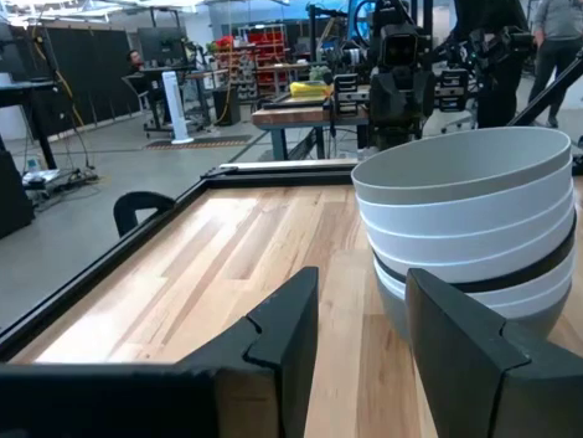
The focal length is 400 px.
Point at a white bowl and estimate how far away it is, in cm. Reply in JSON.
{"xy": [480, 214], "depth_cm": 23.2}
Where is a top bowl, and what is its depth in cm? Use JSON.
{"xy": [469, 164], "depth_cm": 36.3}
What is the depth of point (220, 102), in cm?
504.2
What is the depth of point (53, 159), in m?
3.924
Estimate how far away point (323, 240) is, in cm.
54.4
